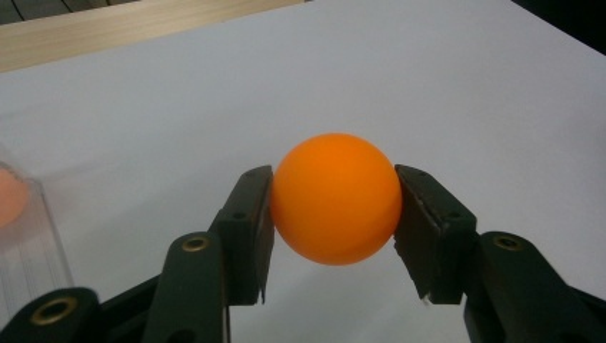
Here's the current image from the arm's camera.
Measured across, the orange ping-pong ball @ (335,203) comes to 3.3 centimeters.
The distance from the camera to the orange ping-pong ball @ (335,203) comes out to 7.0 centimeters.
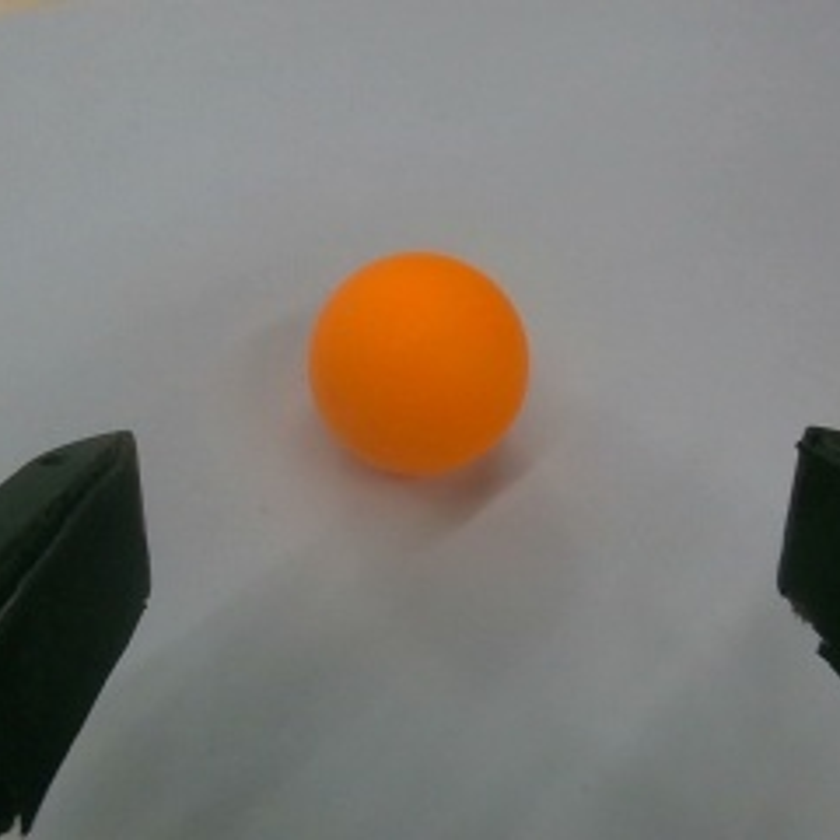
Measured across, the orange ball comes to 3.7 centimeters.
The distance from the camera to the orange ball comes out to 12.3 centimeters.
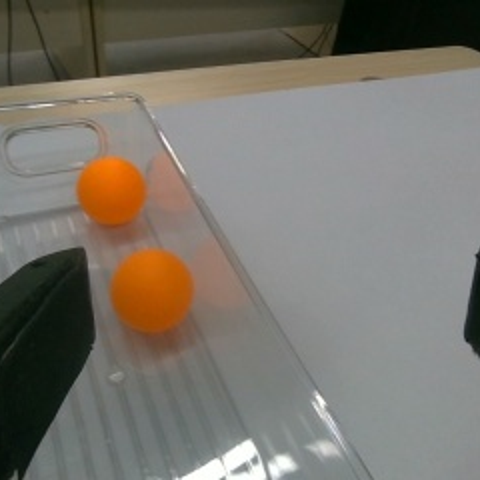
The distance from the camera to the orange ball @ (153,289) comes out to 19.4 centimeters.
